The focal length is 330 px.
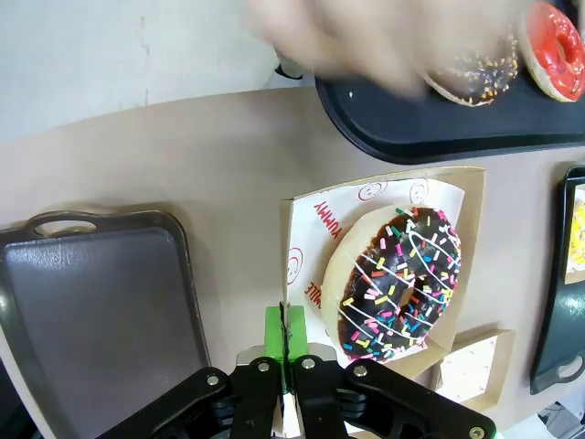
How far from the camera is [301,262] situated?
15.0 centimetres

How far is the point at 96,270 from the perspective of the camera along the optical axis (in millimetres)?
316

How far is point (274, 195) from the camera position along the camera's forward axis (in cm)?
32.7

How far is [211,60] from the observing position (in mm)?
1055

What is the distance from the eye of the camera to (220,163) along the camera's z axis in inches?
12.43

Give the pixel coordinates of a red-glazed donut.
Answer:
(553, 47)

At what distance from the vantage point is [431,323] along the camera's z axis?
170 mm

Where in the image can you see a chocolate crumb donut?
(475, 77)

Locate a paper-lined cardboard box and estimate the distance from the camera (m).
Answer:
(384, 187), 0.151 m

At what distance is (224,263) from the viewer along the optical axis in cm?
33.3

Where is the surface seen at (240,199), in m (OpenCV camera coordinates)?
(-0.050, -0.024, 0.324)

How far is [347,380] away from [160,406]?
56mm

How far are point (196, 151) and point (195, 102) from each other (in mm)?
49

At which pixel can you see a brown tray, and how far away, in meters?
(101,312), 0.325 meters

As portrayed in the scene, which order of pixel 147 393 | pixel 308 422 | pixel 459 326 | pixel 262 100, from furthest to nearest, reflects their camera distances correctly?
pixel 459 326
pixel 147 393
pixel 262 100
pixel 308 422

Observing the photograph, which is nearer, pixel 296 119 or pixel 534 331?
pixel 296 119

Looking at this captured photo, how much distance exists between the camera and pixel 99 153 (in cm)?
30.0

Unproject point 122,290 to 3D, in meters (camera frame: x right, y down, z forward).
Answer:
(-0.184, 0.072, 0.323)

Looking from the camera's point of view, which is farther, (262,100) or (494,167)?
(494,167)

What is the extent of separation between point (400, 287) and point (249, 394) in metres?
0.097

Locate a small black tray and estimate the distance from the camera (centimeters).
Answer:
(439, 133), 21.1 centimeters
